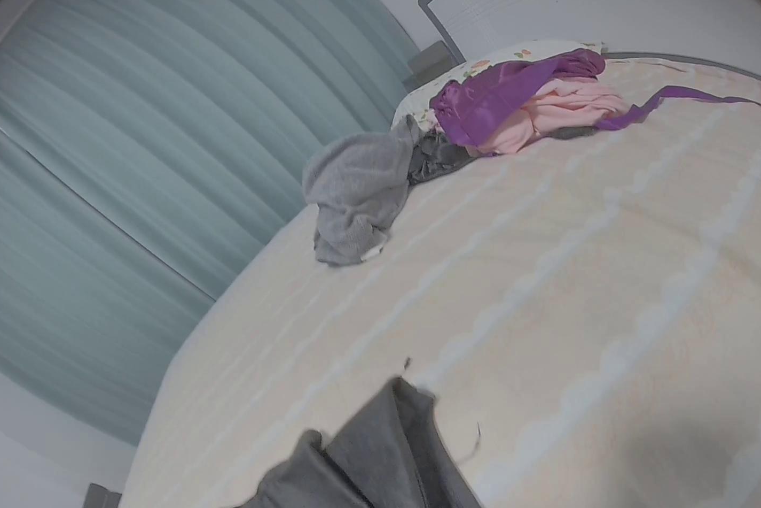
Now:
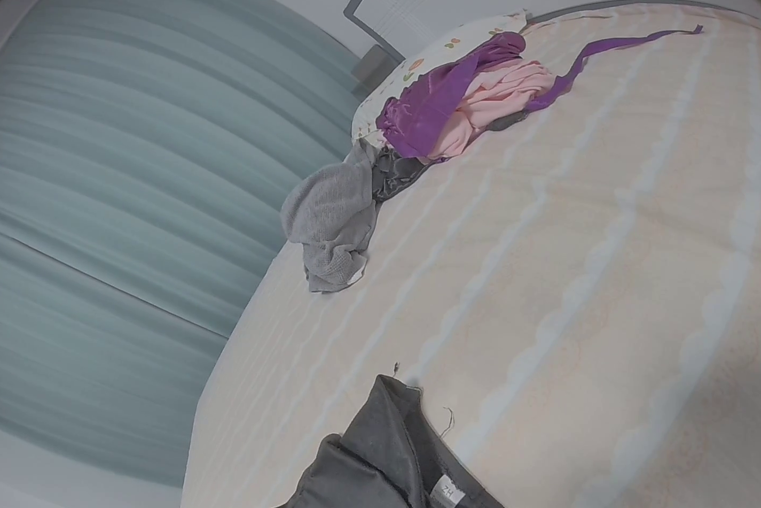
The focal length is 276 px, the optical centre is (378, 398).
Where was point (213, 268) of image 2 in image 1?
[217, 224]
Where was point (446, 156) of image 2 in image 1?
[499, 152]
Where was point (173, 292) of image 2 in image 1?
[171, 240]
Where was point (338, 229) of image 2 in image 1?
[364, 198]
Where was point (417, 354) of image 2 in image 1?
[438, 351]
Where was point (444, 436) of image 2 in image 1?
[461, 463]
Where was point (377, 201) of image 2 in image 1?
[411, 183]
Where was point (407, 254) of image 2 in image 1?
[440, 238]
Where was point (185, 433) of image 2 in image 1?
[153, 390]
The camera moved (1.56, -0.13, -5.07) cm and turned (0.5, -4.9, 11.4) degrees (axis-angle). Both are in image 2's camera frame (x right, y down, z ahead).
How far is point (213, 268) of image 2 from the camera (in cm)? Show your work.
In image 1: (217, 224)
Lens distortion: too large to triangulate
Depth by eye ≈ 124.7 cm
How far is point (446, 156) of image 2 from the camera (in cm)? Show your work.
In image 1: (499, 152)
Lens distortion: too large to triangulate
Depth by eye ≈ 30.7 cm
